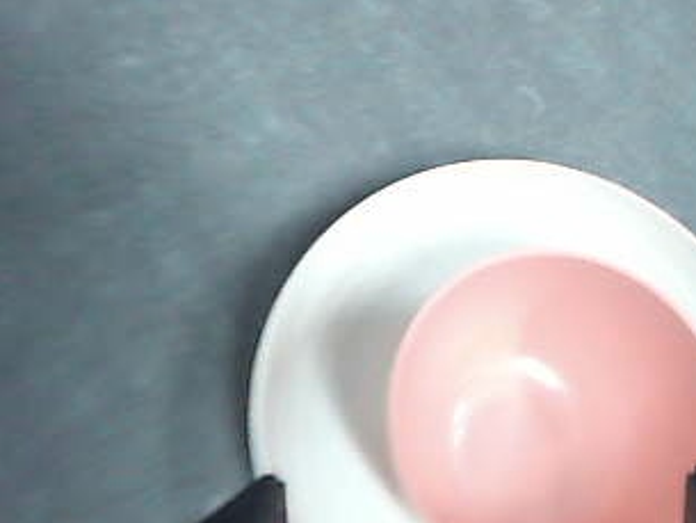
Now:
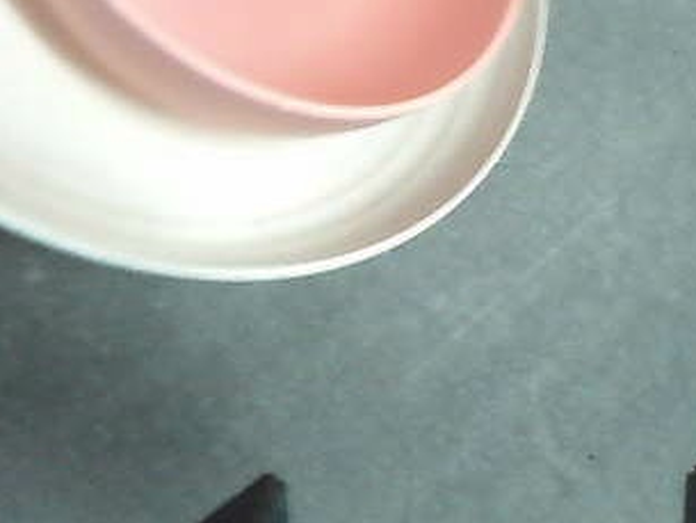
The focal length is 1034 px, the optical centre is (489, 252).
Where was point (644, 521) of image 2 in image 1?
out of view
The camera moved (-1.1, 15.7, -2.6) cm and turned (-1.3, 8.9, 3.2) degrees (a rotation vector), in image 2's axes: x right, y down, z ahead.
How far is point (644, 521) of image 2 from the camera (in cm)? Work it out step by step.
Same point in image 1: out of view, so can't triangulate
Estimated depth ≈ 36.9 cm
